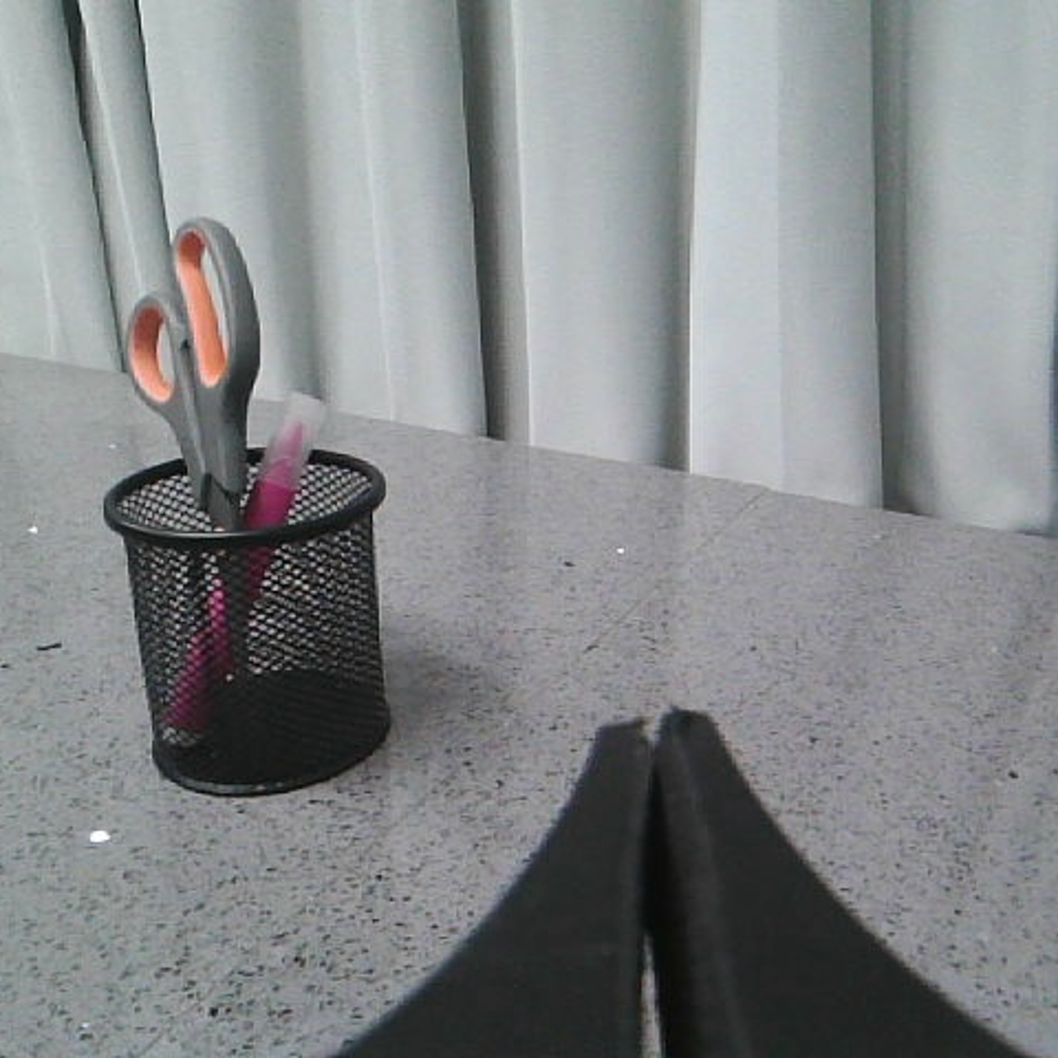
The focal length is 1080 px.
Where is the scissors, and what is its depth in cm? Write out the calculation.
Location: (201, 402)
Opposite edges: (193, 219), (193, 490)
Apparent span = 490 − 219 = 271 px
True span ≈ 9.6 cm
Depth = focal length × true span / apparent span = 1080 × 9.6 / 271 = 38.3 cm
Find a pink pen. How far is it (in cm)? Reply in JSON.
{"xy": [206, 673], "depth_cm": 34.5}
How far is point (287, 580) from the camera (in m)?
0.34
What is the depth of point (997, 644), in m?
0.49
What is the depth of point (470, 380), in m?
0.77
